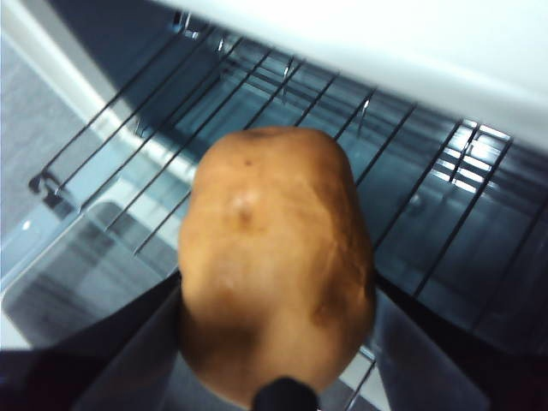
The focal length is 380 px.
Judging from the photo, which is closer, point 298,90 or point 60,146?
point 298,90

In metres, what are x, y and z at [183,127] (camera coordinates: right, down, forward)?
(-0.073, -0.058, 0.288)

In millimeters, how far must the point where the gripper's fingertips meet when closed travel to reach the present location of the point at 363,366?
109

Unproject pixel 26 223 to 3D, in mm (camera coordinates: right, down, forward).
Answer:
(-212, 16, 322)

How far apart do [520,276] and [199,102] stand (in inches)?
9.67

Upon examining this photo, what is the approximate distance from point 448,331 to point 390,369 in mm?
26

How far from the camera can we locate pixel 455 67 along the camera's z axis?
0.170 ft

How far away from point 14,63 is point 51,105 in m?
0.107

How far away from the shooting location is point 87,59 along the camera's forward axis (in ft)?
0.740

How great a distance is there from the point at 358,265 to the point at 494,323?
0.140 m

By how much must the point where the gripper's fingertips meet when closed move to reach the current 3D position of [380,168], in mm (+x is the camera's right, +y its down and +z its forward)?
(66, -50, 121)

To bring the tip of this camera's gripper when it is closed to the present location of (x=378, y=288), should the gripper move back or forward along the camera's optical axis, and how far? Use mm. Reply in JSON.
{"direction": "back", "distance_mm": 17}

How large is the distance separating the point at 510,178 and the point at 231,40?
21.7 centimetres

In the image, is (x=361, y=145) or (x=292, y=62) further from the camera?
(x=292, y=62)

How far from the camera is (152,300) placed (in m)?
0.104

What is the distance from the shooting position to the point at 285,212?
0.321ft

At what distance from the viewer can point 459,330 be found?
0.092 m

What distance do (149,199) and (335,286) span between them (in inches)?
7.52

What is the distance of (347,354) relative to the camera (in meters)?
0.098

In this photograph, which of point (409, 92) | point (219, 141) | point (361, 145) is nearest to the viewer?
point (409, 92)

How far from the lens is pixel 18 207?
1.090ft

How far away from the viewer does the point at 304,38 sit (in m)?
0.061

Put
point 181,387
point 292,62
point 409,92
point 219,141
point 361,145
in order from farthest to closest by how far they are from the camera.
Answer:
point 292,62 > point 361,145 > point 181,387 > point 219,141 > point 409,92

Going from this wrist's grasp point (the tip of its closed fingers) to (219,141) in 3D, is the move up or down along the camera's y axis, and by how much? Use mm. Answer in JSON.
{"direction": "up", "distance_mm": 45}

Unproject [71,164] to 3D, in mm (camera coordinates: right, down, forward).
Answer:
(-185, -35, 344)

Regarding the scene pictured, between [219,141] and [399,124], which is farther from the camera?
[399,124]

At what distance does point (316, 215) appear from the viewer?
0.320ft
